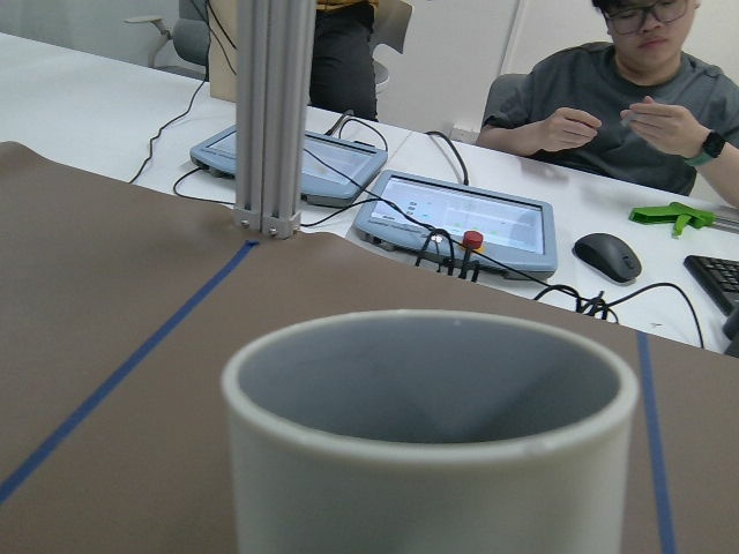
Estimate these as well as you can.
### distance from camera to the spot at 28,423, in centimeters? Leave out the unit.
35.7

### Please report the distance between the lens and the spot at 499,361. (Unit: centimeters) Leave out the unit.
15.4

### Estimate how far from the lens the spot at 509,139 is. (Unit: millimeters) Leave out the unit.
1195

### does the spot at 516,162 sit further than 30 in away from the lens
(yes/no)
Yes.

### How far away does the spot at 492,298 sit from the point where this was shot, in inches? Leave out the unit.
21.3

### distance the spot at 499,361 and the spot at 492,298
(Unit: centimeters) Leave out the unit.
39.7

